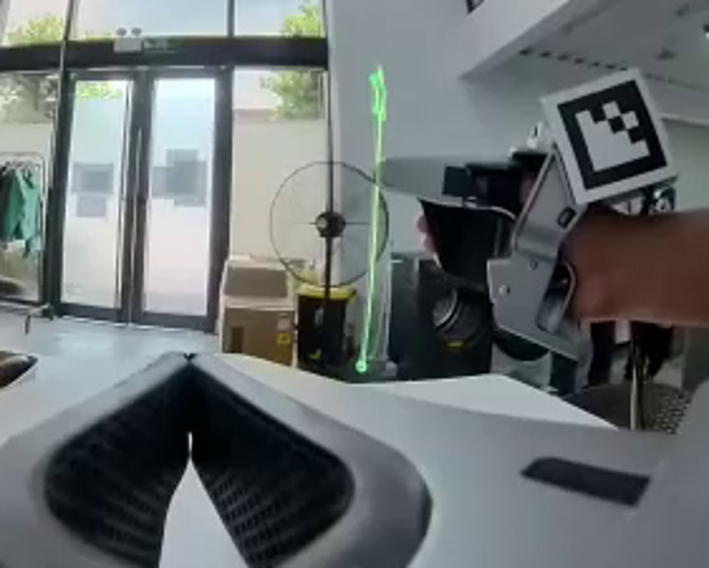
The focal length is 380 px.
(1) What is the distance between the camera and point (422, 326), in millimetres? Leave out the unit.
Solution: 2811
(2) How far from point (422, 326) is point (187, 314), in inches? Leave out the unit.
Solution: 81
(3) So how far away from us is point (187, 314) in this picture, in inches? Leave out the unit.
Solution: 135
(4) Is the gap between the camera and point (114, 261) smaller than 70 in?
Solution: No.
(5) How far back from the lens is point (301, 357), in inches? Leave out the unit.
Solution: 130
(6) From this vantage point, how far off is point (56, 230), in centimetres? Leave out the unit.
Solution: 286
